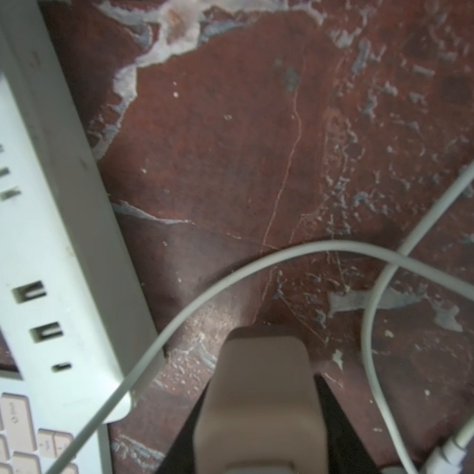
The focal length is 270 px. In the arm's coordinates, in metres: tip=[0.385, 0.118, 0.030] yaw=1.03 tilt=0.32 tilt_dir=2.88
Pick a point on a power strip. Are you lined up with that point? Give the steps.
Power strip: at (4, 147)
Spot straight below the gripper: (270, 358)
Gap right in the picture ~ -0.081 m
Gap up in the picture ~ 0.077 m
Picture right, in the arm's axes = (cos(yaw), sin(yaw)) = (cos(1.03), sin(1.03)) = (0.515, 0.857)
Picture up, in the arm's axes = (-sin(yaw), cos(yaw)) = (-0.857, 0.515)
Move = gap right * picture right + gap up * picture up = -0.081 * (0.515, 0.857) + 0.077 * (-0.857, 0.515) = (-0.108, -0.030) m
Goal = tip + move = (0.385, 0.118) + (-0.108, -0.030) = (0.277, 0.088) m
Length of the move = sqrt((-0.108)**2 + (-0.030)**2) = 0.112 m
Lined up (within 0.02 m)? 0.112 >= 0.02, so no
